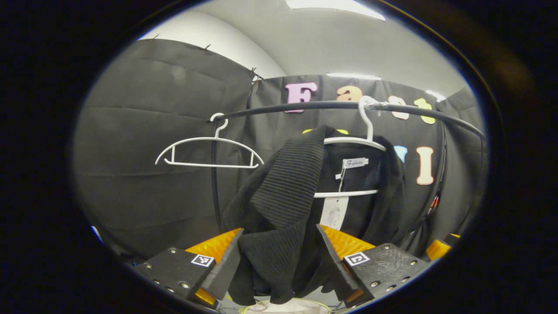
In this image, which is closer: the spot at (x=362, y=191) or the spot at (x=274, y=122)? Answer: The spot at (x=362, y=191).
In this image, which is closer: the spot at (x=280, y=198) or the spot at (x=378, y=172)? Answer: The spot at (x=280, y=198).
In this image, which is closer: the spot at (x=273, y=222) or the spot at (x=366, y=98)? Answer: The spot at (x=273, y=222).
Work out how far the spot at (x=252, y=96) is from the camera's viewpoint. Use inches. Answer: 50.0 inches.
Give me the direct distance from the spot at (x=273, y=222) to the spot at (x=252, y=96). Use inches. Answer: 56.0 inches.
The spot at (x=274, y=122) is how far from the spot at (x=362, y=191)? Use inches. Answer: 40.5 inches.
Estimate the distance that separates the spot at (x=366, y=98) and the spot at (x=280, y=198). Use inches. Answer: 9.6 inches.
